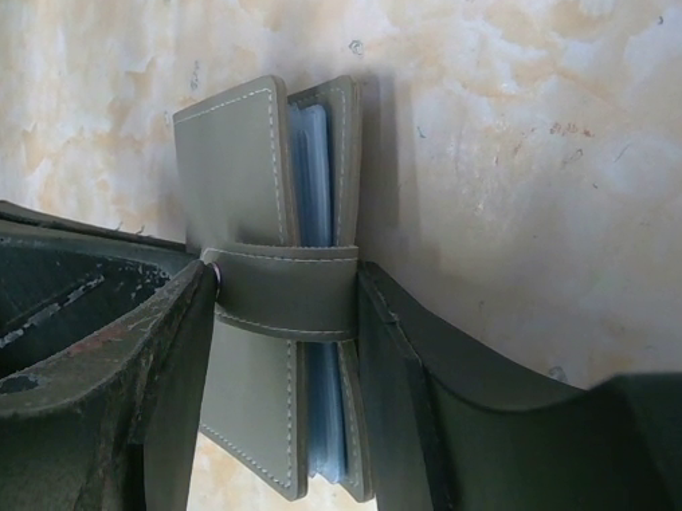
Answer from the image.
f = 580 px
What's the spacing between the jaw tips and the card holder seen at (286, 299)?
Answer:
1.6 cm.
